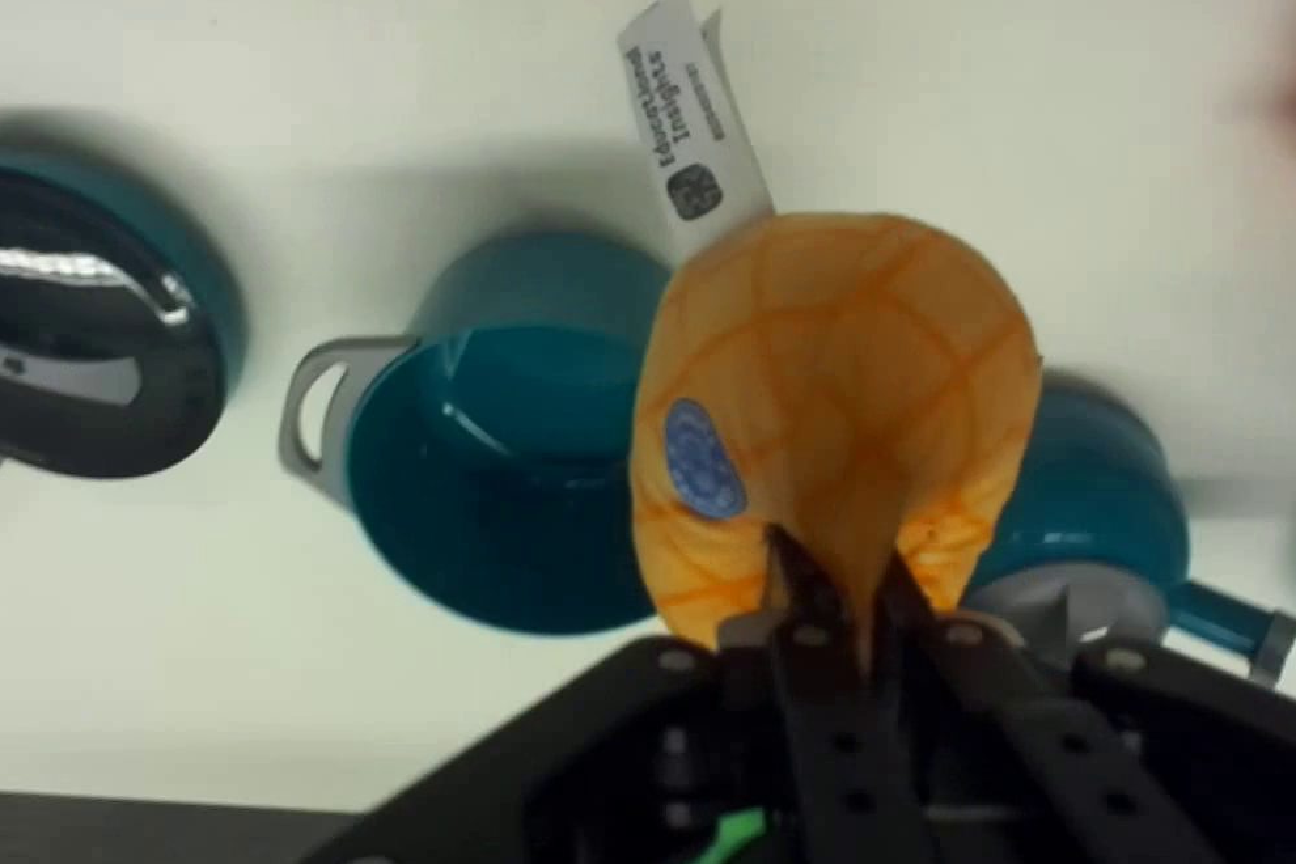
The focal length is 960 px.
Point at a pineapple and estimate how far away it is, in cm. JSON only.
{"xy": [845, 314], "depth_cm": 15.2}
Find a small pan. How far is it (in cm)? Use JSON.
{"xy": [45, 314], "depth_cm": 29.5}
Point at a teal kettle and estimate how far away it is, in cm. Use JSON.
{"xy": [1092, 482], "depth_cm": 31.1}
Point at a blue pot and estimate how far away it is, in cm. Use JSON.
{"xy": [502, 482], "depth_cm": 35.3}
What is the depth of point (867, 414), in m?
0.15
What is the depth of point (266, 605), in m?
0.41
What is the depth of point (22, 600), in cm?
41.5
